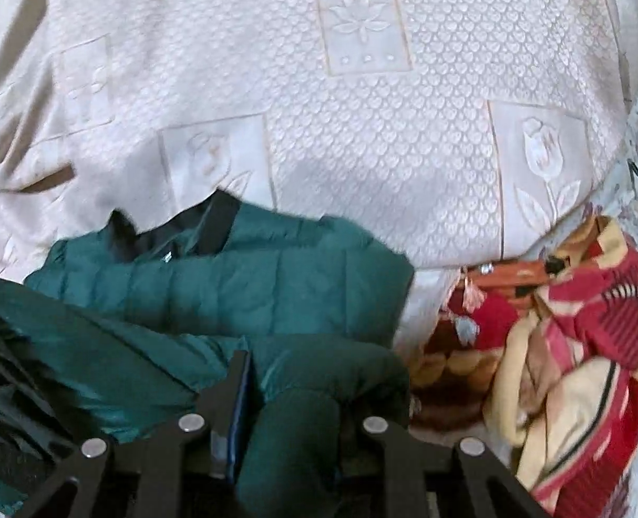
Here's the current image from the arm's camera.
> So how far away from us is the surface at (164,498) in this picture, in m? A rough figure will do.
Roughly 0.05 m from the viewpoint.
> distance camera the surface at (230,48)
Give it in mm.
About 287 mm from the camera.
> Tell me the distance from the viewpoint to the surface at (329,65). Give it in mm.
Its depth is about 284 mm.
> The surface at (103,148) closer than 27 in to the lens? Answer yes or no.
Yes.
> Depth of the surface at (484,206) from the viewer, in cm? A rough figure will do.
Roughly 26 cm.
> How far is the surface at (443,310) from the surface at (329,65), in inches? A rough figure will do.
~10 in
